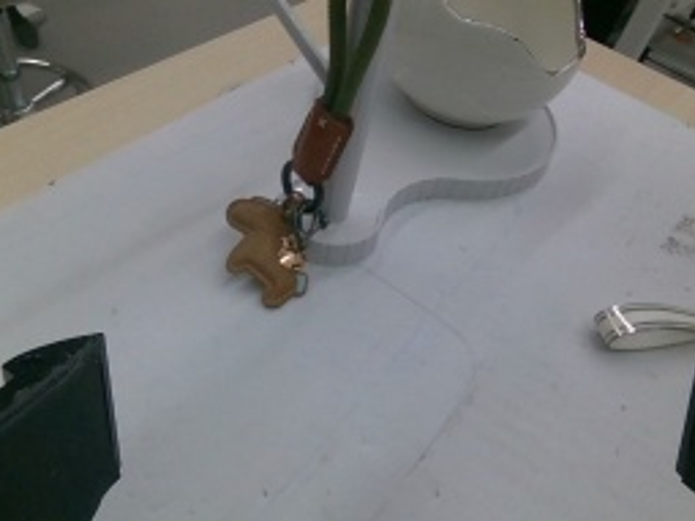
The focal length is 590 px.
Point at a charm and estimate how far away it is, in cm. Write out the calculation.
Position in the image: (268, 255)
Edge pixels: (265, 200), (265, 304)
Span in the image = 304 - 200 = 104 px
True span ≈ 5.3 cm
Depth = focal length × true span / span in the image = 590 × 5.3 / 104 = 30.1 cm
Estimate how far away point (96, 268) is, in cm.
28.9
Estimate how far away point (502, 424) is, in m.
0.27
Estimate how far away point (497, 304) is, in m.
0.32
